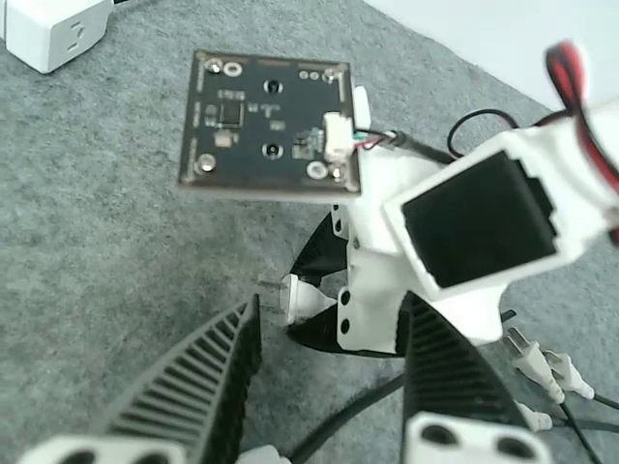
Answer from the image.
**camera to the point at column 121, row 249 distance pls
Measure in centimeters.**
16.0 cm

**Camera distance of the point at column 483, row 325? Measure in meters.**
0.131 m

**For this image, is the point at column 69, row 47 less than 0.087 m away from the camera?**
no

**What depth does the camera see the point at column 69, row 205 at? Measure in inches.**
6.1 in

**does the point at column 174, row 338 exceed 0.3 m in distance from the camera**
no

